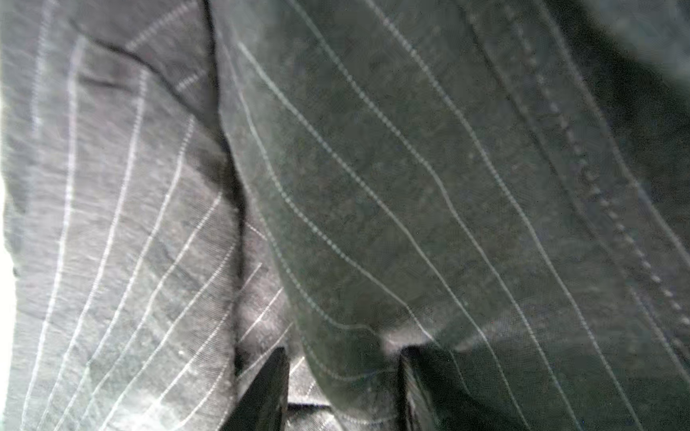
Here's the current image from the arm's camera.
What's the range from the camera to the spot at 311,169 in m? 0.070m
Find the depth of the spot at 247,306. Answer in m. 0.098m
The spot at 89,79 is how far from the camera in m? 0.067m
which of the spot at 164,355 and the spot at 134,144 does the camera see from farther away the spot at 164,355
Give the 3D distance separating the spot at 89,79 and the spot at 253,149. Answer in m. 0.044m
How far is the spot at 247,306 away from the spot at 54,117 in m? 0.076m
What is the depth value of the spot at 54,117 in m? 0.071m
